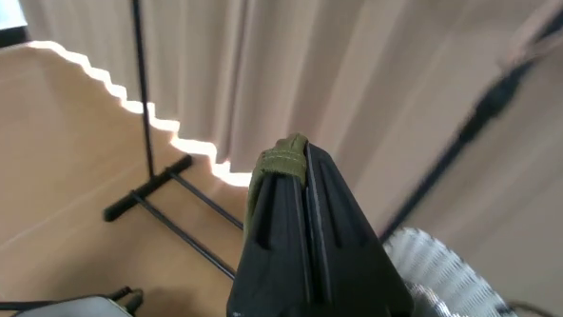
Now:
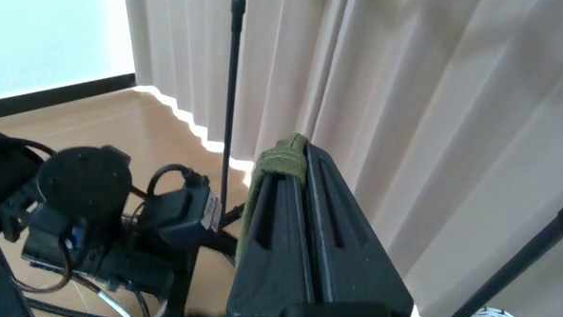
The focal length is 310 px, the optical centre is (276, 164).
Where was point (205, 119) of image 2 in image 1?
[122, 77]
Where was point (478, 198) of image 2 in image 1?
[397, 135]
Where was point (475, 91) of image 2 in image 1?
[391, 28]
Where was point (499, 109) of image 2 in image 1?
[412, 46]
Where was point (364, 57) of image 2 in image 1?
out of view
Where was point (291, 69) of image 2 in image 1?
[208, 12]
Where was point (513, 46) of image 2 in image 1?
out of view
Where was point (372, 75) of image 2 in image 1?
[292, 16]
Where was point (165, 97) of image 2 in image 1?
[72, 54]
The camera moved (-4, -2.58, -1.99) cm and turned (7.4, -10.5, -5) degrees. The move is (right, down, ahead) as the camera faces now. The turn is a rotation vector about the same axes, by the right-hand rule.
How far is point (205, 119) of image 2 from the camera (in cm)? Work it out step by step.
Match in image 1: (122, 77)
Lens distortion: small
With the camera's turn undone = (122, 77) rotated by (-7.4, 10.5, 5) degrees = (196, 114)
Parallax in x = 196 − 205 = -9 px, too small to triangulate
Depth ≈ 139.3 cm
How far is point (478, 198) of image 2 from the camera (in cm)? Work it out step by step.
Match in image 1: (397, 135)
Lens distortion: small
With the camera's turn undone = (397, 135) rotated by (-7.4, 10.5, 5) degrees = (469, 189)
Parallax in x = 469 − 478 = -9 px, too small to triangulate
Depth ≈ 74.2 cm
